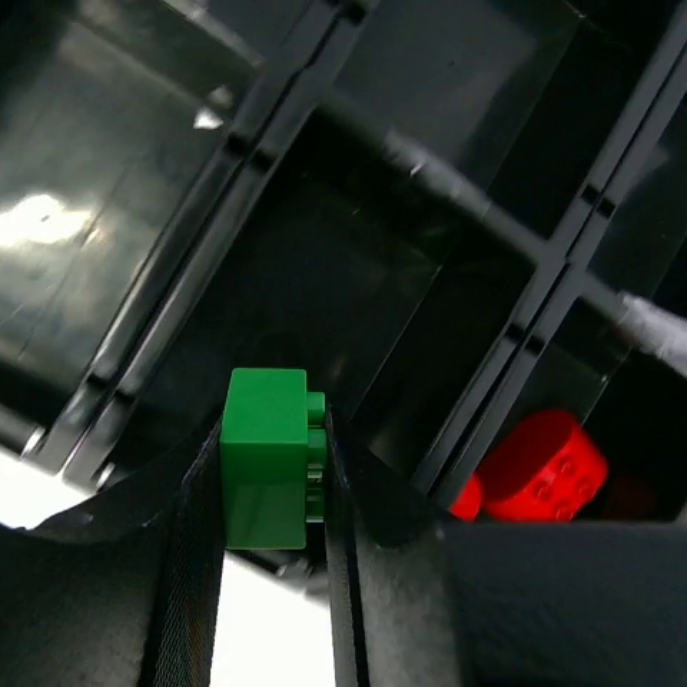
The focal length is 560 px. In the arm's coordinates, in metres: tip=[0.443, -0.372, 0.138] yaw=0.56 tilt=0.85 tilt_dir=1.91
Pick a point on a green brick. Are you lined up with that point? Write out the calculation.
Green brick: pixel (268, 457)
Spot straight below the gripper: (277, 413)
Error right in the image: about -0.007 m
Error up in the image: about -0.005 m
Image right, in the arm's axes = (cos(yaw), sin(yaw)) = (cos(0.56), sin(0.56)) = (0.847, 0.531)
Image up, in the arm's axes = (-sin(yaw), cos(yaw)) = (-0.531, 0.847)
Move = error right * image right + error up * image up = -0.007 * (0.847, 0.531) + (-0.005) * (-0.531, 0.847) = (-0.003, -0.008) m
Target = tip + move = (0.443, -0.372) + (-0.003, -0.008) = (0.440, -0.380) m
Distance to move = sqrt((-0.003)^2 + (-0.008)^2) = 0.009 m
Lined up (within 0.02 m)? 0.009 < 0.02, so yes
